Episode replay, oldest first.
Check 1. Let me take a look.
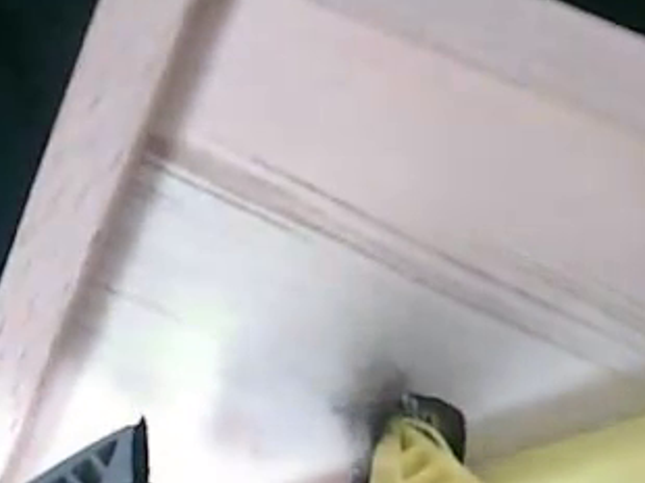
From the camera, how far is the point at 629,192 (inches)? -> about 4.8 in
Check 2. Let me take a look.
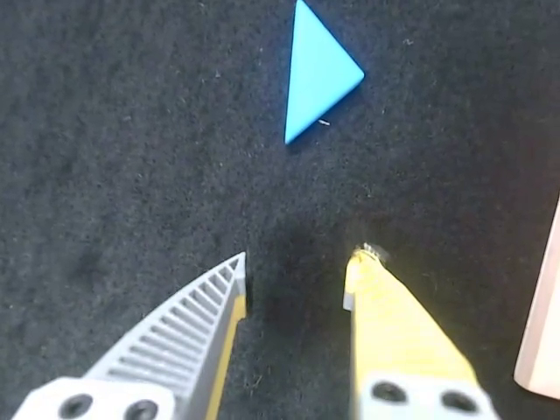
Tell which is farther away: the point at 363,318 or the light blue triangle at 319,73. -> the light blue triangle at 319,73
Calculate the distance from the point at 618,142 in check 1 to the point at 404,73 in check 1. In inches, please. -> about 1.0 in
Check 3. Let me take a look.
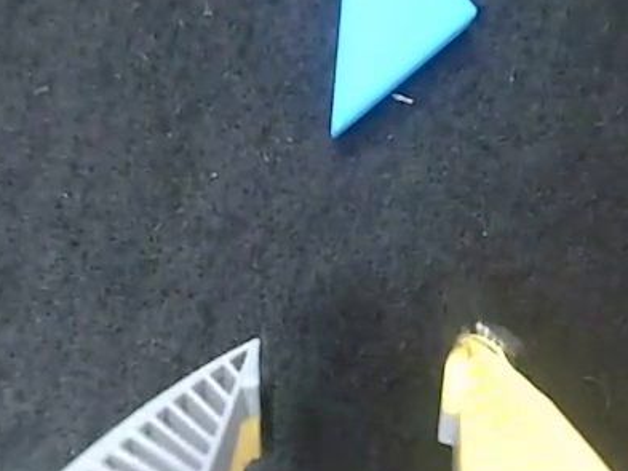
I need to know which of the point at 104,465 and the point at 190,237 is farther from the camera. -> the point at 190,237
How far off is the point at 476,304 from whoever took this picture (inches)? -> about 5.6 in
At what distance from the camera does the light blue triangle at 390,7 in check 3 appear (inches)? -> about 5.4 in
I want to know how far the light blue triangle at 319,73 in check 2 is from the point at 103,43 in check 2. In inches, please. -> about 3.1 in
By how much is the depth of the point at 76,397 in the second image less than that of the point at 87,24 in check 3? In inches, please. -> 2.9 in
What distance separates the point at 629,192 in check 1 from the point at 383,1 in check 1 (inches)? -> about 1.5 in
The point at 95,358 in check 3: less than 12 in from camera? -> yes
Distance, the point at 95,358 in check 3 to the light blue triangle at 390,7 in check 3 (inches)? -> about 3.5 in
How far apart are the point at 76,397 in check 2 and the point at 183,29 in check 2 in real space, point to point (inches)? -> about 4.8 in
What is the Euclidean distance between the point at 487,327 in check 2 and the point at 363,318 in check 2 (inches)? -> about 2.8 in
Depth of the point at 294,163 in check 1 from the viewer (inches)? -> about 4.8 in
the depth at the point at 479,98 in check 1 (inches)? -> about 4.7 in
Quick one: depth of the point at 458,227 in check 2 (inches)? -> about 5.6 in
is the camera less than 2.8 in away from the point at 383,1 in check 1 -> no
